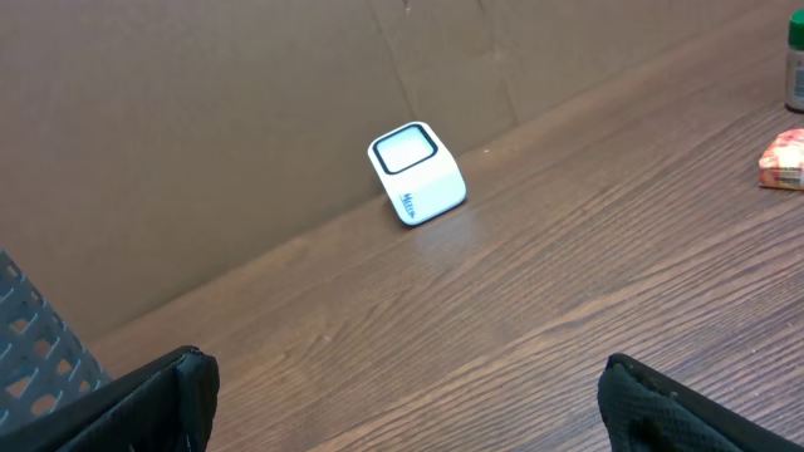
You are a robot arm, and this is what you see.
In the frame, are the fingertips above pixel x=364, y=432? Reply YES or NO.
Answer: YES.
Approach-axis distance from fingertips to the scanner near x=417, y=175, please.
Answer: Something like 38.4 centimetres.
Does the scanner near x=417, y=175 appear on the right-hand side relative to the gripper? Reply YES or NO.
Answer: YES
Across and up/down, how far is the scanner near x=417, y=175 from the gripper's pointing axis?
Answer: The gripper should go 1.6 centimetres right and 8.4 centimetres down.
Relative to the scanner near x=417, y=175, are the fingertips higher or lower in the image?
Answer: In the image, the fingertips appear lower than the scanner near x=417, y=175.
